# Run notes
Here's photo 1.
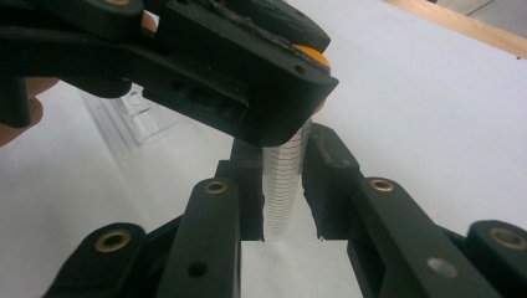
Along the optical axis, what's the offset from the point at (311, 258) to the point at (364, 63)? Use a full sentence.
Seen from the camera, the point at (364, 63) lies further off than the point at (311, 258) by about 0.122 meters.
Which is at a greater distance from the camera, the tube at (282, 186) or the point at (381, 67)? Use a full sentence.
From the camera's viewpoint, the farther of the tube at (282, 186) and the point at (381, 67) is the point at (381, 67).
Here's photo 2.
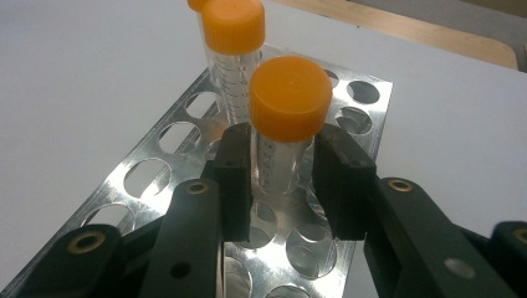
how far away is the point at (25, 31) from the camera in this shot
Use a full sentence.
The point at (25, 31) has a depth from the camera of 0.275 meters.
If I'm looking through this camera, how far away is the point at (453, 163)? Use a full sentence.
Along the camera's viewing axis, the point at (453, 163) is 0.216 meters out.
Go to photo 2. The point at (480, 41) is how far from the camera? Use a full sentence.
The distance from the camera to the point at (480, 41) is 0.358 meters.
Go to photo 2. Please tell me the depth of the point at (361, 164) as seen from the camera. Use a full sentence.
In camera coordinates, the point at (361, 164) has a depth of 0.074 meters.
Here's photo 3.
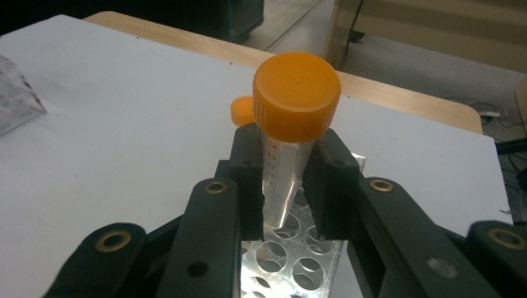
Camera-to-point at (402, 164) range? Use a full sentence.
The depth at the point at (402, 164) is 0.316 meters.
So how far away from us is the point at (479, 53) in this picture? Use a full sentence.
The estimated depth of the point at (479, 53) from the camera is 1.196 meters.
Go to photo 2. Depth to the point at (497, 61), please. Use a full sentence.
The image puts the point at (497, 61) at a depth of 0.333 meters.
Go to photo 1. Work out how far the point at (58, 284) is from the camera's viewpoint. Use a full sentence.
The distance between the lens and the point at (58, 284) is 0.048 meters.
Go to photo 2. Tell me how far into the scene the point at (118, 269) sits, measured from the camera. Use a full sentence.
The point at (118, 269) appears at a camera distance of 0.057 meters.
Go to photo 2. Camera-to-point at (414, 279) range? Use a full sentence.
Relative to the camera, the point at (414, 279) sits at a depth of 0.053 meters.
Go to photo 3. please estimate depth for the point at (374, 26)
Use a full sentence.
The depth of the point at (374, 26) is 1.324 meters.
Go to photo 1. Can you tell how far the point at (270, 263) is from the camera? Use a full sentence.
Looking through the camera, the point at (270, 263) is about 0.165 meters away.
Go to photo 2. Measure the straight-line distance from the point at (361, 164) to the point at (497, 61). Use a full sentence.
The distance of the point at (361, 164) from the point at (497, 61) is about 0.388 meters.
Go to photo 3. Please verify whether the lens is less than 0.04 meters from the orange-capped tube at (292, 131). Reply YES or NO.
NO
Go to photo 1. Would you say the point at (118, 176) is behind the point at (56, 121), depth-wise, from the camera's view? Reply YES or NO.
NO
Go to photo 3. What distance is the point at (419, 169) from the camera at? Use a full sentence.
From where the picture was taken, the point at (419, 169) is about 0.312 meters away.
